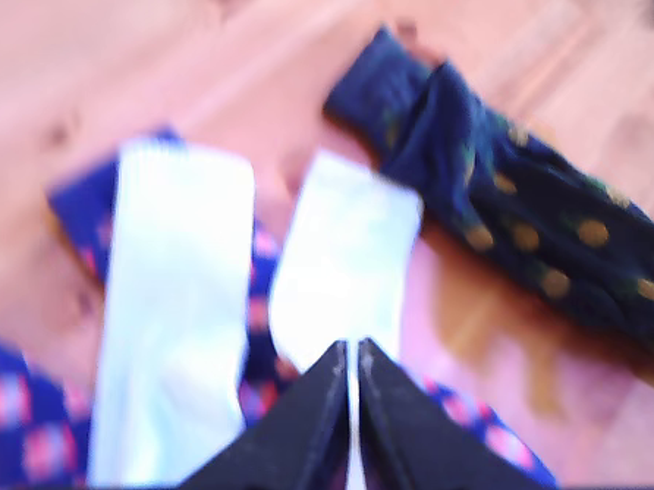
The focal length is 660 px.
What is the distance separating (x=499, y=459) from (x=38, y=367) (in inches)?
9.97

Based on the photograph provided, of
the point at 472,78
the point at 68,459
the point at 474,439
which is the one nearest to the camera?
the point at 474,439

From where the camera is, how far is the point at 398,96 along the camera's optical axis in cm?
38.3

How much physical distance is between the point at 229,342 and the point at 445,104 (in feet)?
0.571

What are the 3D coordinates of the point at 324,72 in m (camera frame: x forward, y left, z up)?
(0.417, 0.001, 0.110)

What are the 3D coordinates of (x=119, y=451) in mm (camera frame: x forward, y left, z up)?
(272, 83, -83)

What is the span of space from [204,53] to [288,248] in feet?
0.458

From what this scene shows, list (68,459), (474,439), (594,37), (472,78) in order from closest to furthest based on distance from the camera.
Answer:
(474,439)
(68,459)
(472,78)
(594,37)

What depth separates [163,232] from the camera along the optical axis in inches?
12.56

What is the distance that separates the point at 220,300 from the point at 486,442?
0.140 m

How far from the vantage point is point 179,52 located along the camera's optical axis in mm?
398

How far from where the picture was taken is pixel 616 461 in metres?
0.349

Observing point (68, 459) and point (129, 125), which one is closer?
point (68, 459)

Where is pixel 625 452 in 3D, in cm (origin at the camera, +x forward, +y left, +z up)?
(35.2, -15.6, -10.8)

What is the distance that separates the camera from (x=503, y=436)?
311mm

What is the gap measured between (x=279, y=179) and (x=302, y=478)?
300 millimetres

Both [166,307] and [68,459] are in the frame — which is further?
[166,307]

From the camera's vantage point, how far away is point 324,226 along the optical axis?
362 mm

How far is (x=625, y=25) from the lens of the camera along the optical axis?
50.4 centimetres

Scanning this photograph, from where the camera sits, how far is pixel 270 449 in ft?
0.296

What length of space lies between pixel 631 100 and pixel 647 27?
83 mm

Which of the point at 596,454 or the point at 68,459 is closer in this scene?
the point at 68,459

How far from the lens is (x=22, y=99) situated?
36.0 centimetres
